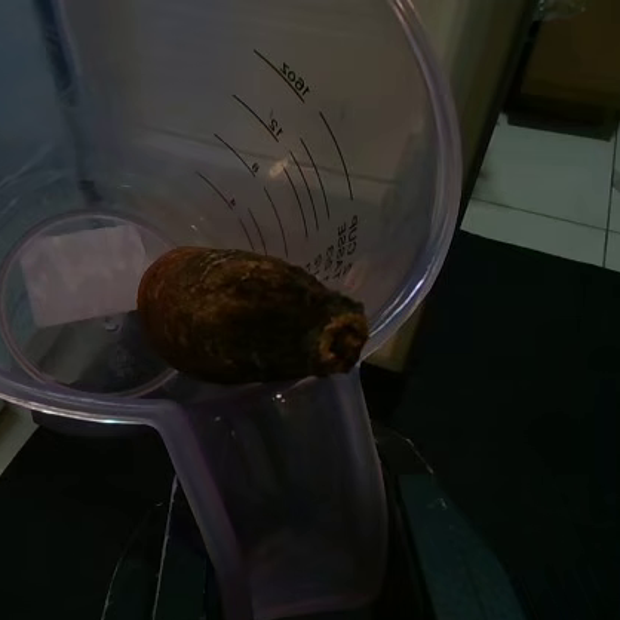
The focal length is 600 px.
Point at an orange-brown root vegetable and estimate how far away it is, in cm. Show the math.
Location: (249, 315)
Edge pixels: (248, 384), (257, 253)
Apparent size = √((257 − 248)² + (384 − 253)²) = 131 px
True size ≈ 1.6 cm
Depth = focal length × true size ÷ apparent size = 600 × 1.6 ÷ 131 = 7.3 cm
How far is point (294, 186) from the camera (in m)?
0.151
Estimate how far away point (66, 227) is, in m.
0.166
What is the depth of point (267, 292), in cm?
6.7
